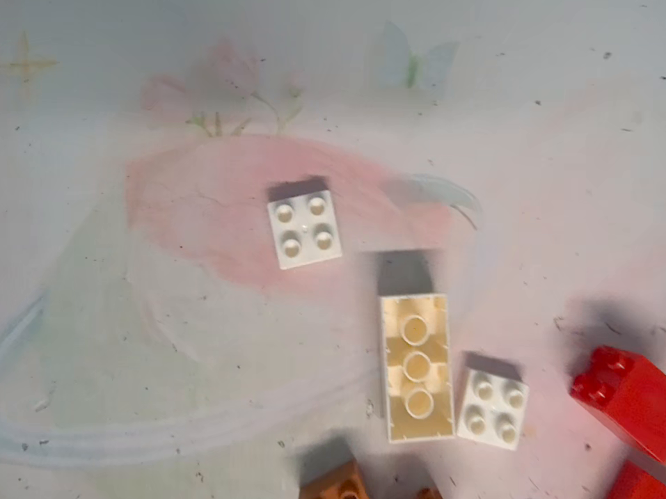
Would a person carrying the small red lego at x=624, y=389 over to the cream curved plastic brick at x=415, y=328 have to move it toward the right or the left side of the photo?
Answer:
Left.
width of the cream curved plastic brick at x=415, y=328 less than 1.7 cm? Write 1 for yes and 0 for no.
Answer:
0
